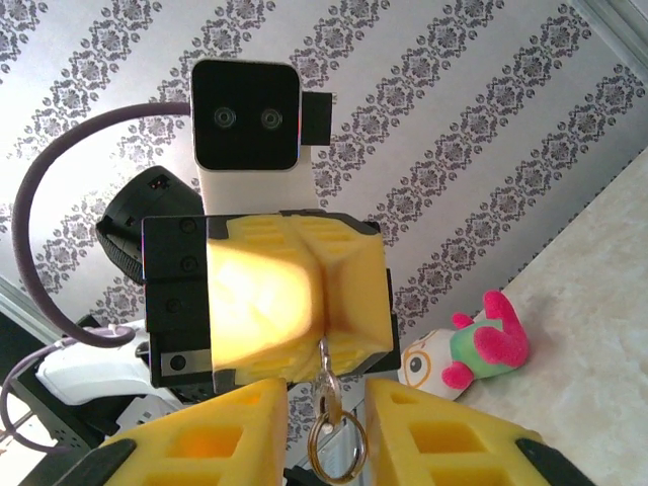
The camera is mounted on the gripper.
What's the z-distance of the surface at [261, 109] from the camera, in centimeters? Answer in JSON.
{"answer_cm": 15.6}
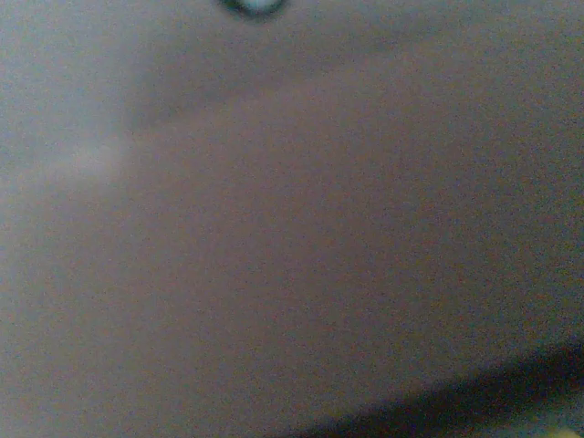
What's the z-distance of the surface at [386, 370] from the camera, in centimeters? Answer in JSON.
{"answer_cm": 3.5}
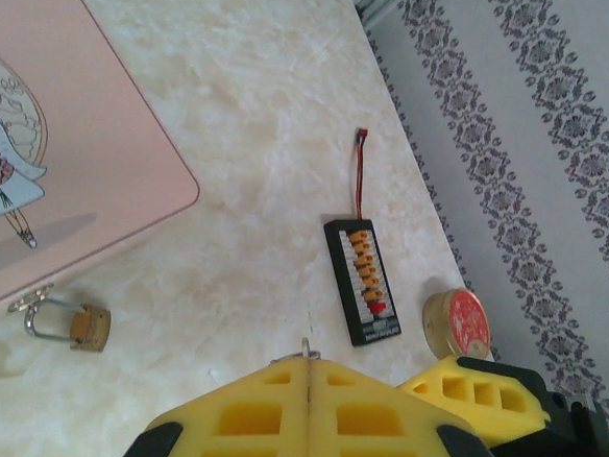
What's the z-distance of the surface at [281, 0] from the camera, in centimeters? Answer in JSON.
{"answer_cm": 57.2}
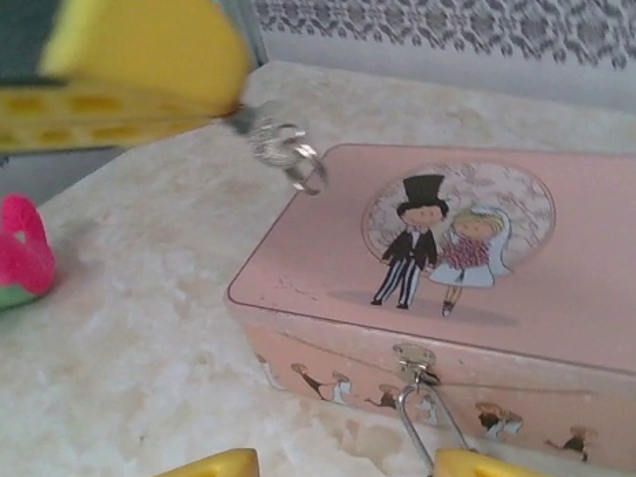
What's the z-distance of the surface at [543, 371] from the camera, in centimeters? Answer in JSON.
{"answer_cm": 24.0}
